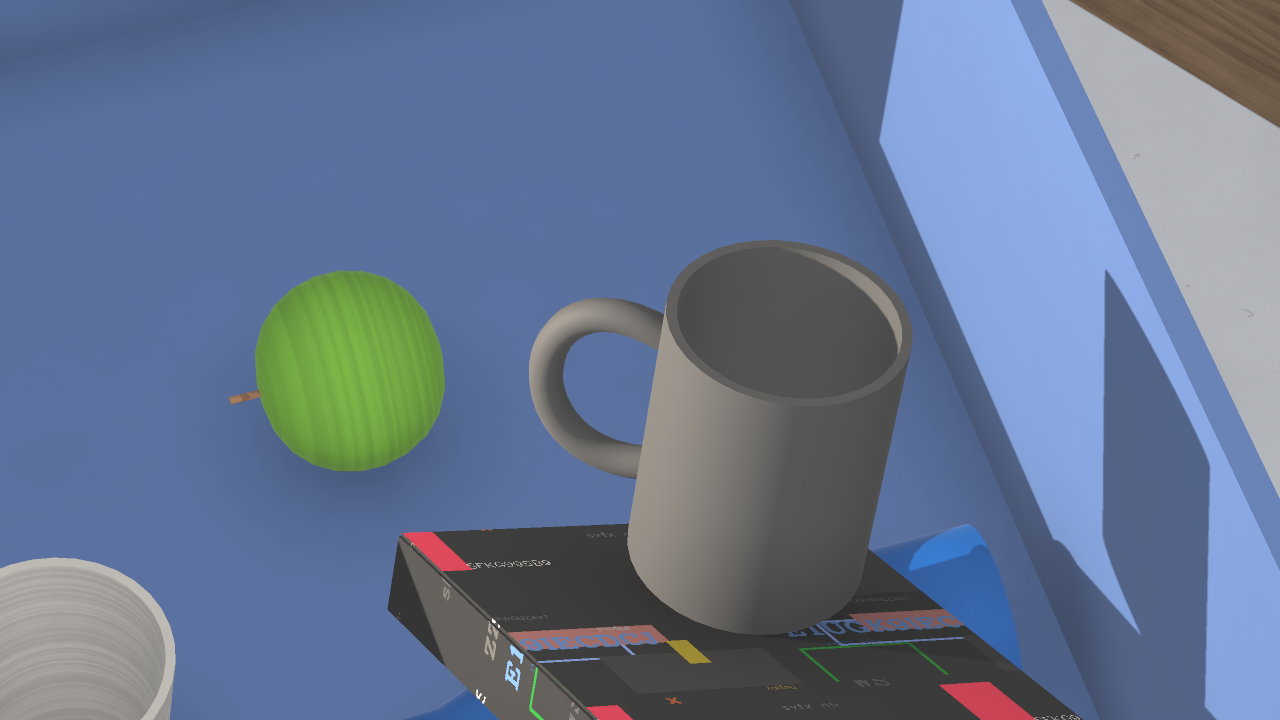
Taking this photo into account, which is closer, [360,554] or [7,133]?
[360,554]

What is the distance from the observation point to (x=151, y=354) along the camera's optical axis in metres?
1.54

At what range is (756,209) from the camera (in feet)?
5.16

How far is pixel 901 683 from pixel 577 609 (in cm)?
9.5

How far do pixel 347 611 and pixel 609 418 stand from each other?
115 mm

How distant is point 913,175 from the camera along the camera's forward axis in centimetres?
151.3

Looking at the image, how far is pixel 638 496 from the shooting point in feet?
4.27

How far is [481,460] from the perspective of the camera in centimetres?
151.1

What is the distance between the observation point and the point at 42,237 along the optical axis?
1570mm

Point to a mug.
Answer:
(737, 457)

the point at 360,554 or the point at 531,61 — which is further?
the point at 531,61

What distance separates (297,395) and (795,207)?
20.8cm

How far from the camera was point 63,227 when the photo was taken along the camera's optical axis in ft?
5.16

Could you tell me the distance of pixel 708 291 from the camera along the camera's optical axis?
4.223 ft

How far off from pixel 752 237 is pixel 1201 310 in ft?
0.51

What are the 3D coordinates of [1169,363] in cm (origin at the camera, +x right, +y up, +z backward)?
(14.8, -0.1, -127.2)

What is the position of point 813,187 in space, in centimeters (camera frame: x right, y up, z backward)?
(6.0, 6.0, -158.0)

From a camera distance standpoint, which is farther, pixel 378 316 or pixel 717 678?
pixel 378 316
